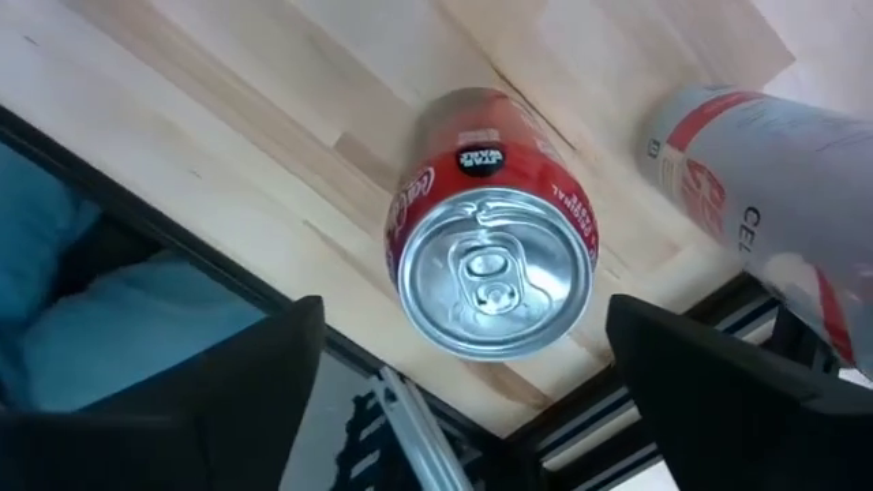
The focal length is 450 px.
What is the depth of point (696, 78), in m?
0.20
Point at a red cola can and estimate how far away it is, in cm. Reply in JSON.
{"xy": [493, 225], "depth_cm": 11.4}
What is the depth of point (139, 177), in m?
0.24
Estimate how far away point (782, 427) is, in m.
0.06
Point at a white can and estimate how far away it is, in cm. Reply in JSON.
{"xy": [756, 158], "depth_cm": 13.7}
